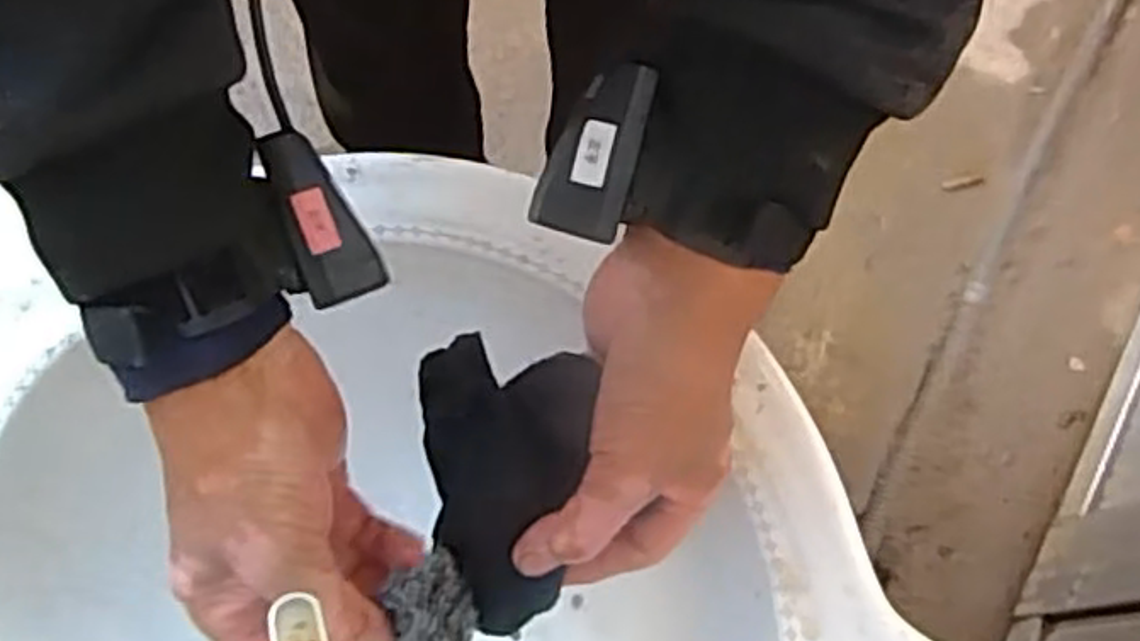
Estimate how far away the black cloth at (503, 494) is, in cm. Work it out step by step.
Edge pixels: (551, 355), (509, 636)
Actual span ≈ 12.5 cm
Apparent span = √((551 − 509)² + (636 − 355)²) = 284 px
Focal length ≈ 1090 px
Depth = focal length × actual span / apparent span = 1090 × 12.5 / 284 = 48.0 cm
